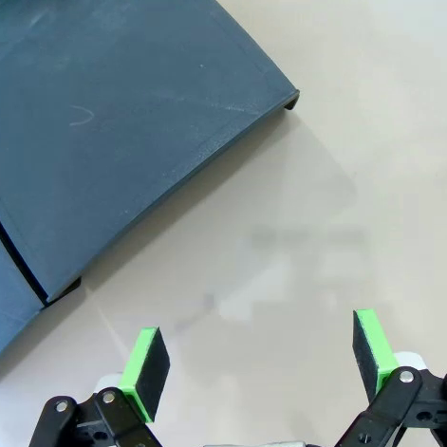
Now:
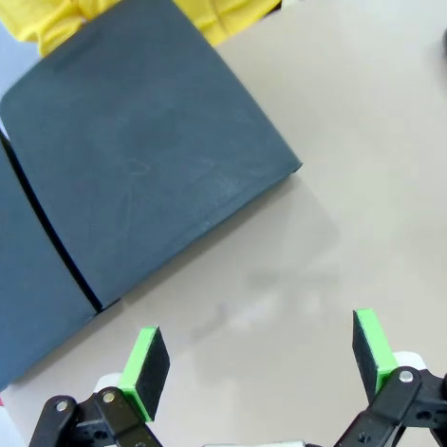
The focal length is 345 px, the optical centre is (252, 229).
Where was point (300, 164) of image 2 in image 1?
[295, 91]
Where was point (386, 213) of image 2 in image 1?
[416, 160]
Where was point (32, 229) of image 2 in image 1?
out of view
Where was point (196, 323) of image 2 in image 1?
[174, 311]
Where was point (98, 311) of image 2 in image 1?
[45, 304]
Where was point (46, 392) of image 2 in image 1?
[17, 394]
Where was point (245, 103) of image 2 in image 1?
[218, 18]
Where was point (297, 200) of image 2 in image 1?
[298, 147]
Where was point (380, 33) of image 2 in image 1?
out of view
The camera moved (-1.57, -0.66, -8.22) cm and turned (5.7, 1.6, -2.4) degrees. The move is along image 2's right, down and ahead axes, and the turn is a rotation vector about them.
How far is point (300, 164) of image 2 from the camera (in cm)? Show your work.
Match in image 1: (295, 91)
Lens distortion: too large to triangulate
Depth ≈ 28.5 cm
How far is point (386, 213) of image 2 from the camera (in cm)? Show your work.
Match in image 1: (416, 160)
Lens distortion: too large to triangulate
Depth ≈ 32.7 cm
